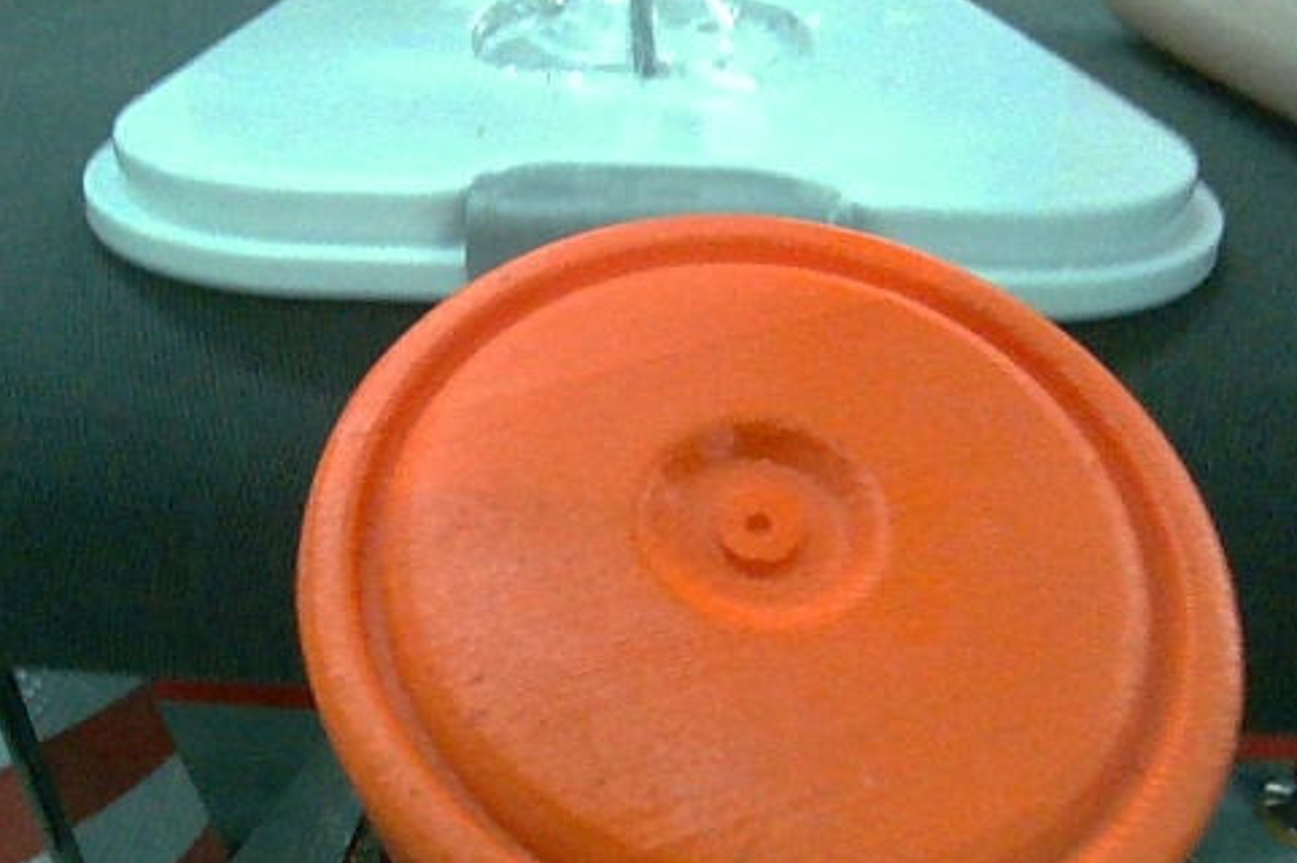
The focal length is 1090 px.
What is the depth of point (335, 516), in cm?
6.1
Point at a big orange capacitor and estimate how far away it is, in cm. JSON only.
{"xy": [777, 629], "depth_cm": 6.0}
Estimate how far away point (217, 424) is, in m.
0.17
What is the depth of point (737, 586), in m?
0.06
